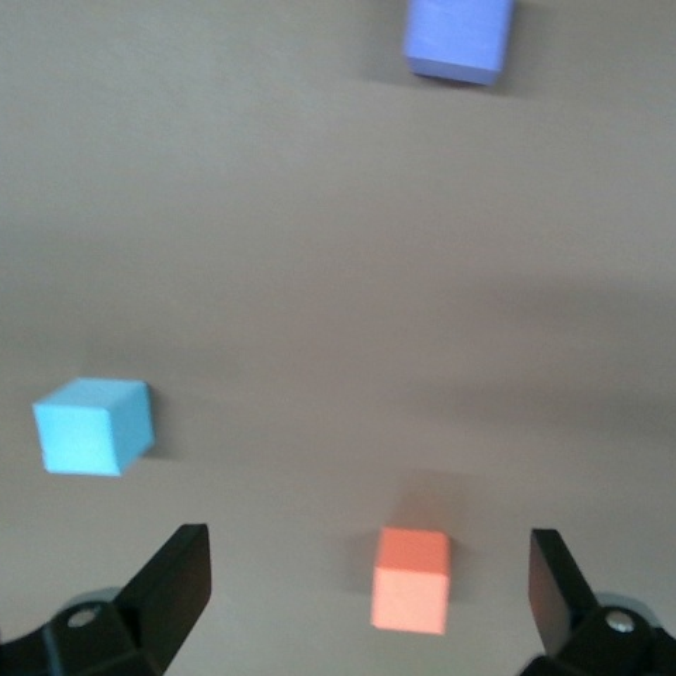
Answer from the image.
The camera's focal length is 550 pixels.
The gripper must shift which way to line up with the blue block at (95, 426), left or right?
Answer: Left
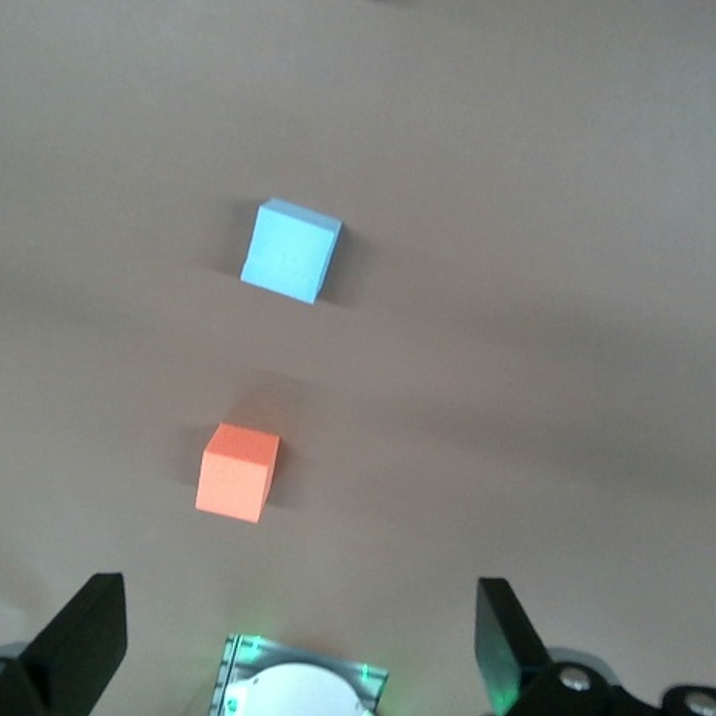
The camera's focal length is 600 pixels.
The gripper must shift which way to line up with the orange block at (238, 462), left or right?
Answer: Left
